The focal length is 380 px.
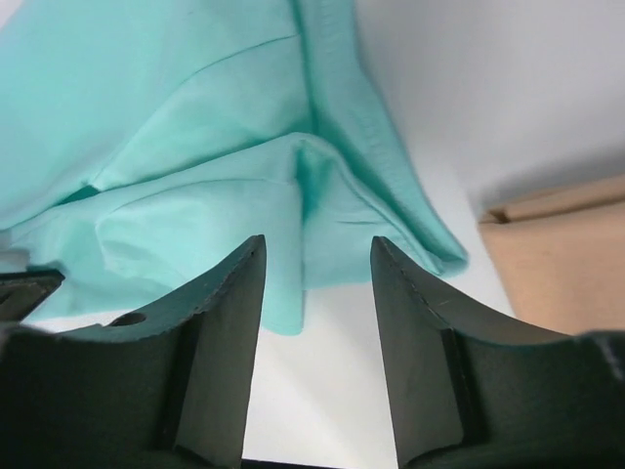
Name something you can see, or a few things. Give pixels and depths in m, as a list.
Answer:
- tan cloth (558, 244): 0.151 m

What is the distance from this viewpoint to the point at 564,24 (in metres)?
0.137

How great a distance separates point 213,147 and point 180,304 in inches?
5.82

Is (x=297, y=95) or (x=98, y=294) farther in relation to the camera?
(x=98, y=294)

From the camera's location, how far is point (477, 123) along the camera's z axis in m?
0.160

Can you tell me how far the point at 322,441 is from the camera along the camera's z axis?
13.16 inches

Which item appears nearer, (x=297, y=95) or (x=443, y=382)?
(x=443, y=382)

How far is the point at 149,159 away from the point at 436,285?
0.662ft

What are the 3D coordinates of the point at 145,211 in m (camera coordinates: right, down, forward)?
(-0.111, -0.010, 0.245)

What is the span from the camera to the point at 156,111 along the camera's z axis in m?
0.216

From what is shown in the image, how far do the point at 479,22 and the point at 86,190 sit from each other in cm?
27.4

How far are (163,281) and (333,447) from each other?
209 mm

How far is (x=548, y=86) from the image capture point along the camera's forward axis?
14.5 centimetres

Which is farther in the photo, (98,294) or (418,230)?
(98,294)

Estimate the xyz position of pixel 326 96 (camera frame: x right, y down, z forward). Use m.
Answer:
(0.004, -0.059, 0.174)

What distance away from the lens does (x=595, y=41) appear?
0.448 ft

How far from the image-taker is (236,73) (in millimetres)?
180

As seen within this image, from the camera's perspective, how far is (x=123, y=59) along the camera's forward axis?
0.724 feet
